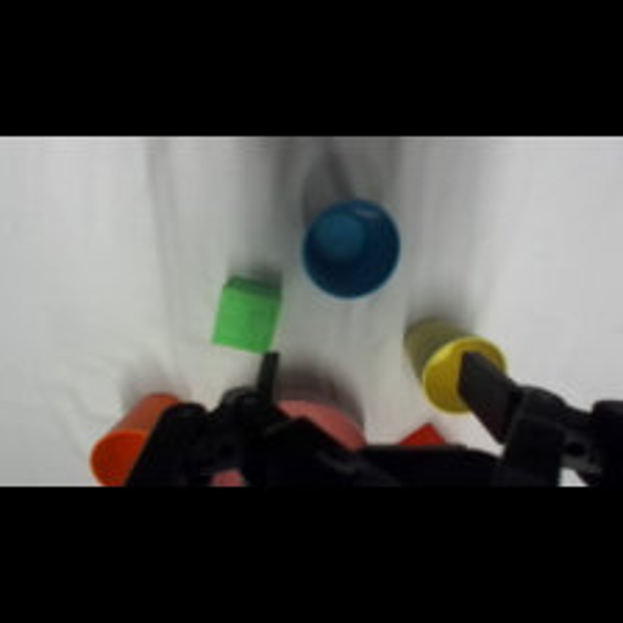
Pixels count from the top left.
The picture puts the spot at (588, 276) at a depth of 37 cm.
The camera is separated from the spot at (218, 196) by 33 cm.
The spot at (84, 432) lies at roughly 39 cm from the camera.
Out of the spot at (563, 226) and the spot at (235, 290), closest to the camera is the spot at (235, 290).
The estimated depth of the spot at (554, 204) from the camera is 34 cm.
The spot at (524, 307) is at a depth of 38 cm.
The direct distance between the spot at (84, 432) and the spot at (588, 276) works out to 60 cm.
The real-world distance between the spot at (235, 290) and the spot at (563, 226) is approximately 34 cm.
